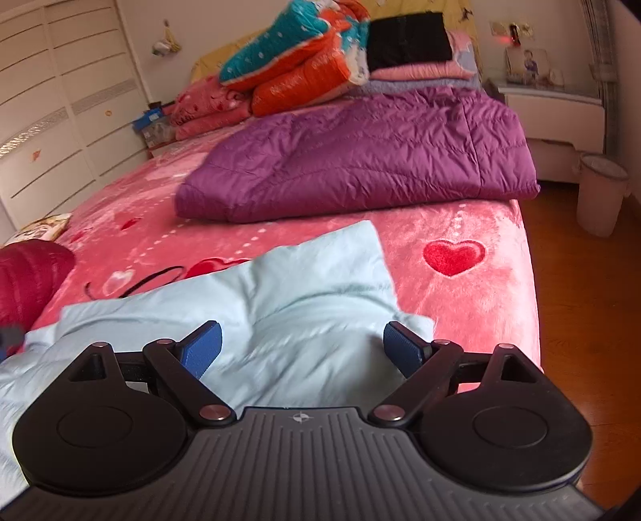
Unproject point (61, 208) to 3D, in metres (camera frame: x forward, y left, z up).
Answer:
(1.747, 1.994, 0.415)

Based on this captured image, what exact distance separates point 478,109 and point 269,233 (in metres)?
0.334

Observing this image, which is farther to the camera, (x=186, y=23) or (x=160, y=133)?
(x=160, y=133)

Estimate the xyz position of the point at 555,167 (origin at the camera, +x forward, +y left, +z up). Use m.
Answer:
(0.971, -1.140, 0.429)

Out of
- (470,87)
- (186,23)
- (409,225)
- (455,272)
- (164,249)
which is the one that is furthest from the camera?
(186,23)

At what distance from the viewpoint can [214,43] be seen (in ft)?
5.531

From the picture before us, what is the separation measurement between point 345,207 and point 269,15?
188.2 cm

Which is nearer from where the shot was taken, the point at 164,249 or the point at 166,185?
the point at 164,249

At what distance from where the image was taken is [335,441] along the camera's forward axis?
5.0cm

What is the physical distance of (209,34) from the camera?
64.83 inches

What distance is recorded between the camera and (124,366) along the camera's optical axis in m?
0.079

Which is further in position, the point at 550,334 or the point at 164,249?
the point at 550,334

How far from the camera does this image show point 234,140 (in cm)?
47.3

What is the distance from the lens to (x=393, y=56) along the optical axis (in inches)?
38.26

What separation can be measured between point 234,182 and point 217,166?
0.052 metres

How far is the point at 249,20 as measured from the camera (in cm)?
148.1

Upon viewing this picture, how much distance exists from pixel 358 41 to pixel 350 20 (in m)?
0.132

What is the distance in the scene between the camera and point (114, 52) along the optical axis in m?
1.804

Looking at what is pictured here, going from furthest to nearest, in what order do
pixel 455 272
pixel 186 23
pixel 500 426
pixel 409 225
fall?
1. pixel 186 23
2. pixel 409 225
3. pixel 455 272
4. pixel 500 426

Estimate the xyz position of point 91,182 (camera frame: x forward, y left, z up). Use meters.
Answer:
(1.960, 1.846, 0.658)

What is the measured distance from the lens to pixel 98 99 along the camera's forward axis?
1.836 m

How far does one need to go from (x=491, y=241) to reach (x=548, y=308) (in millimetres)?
641
